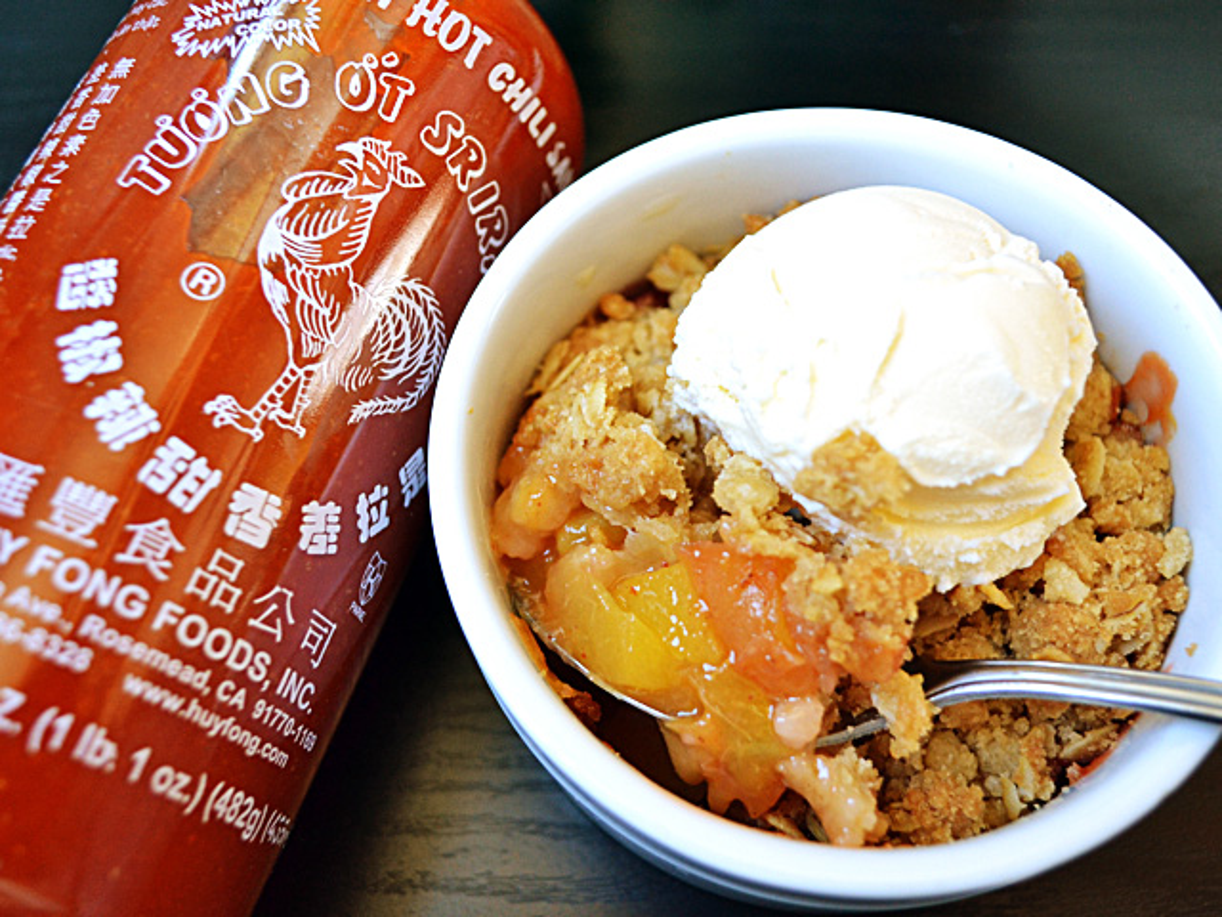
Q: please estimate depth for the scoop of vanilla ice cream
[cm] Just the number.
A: 16.0
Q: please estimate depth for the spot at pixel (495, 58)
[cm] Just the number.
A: 18.8
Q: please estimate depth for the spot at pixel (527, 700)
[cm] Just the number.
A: 15.8
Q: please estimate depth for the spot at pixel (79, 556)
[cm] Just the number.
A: 15.3
